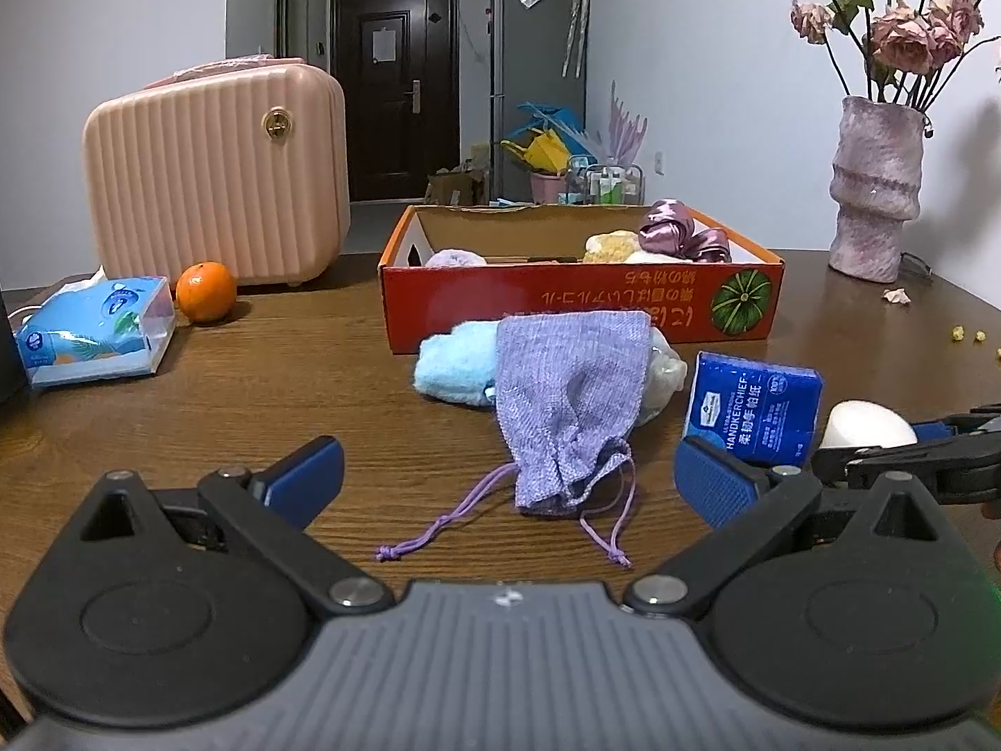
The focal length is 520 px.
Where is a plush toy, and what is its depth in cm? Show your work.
Position in the image: (619, 245)
Edge pixels: (586, 247), (640, 246)
Apparent span = √((640 − 586)² + (247 − 246)²) = 54 px
True span ≈ 5.2 cm
Distance from the camera = focal length × true span / apparent span = 520 × 5.2 / 54 = 50.1 cm
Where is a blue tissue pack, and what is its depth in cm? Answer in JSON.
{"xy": [762, 407], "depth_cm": 25.9}
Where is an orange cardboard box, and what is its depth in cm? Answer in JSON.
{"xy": [534, 248], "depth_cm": 59.9}
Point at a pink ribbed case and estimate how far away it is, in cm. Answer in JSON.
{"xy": [191, 179], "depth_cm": 44.9}
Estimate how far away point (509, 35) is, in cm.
270.6
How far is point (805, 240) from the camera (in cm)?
104.0
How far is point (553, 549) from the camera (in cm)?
22.0
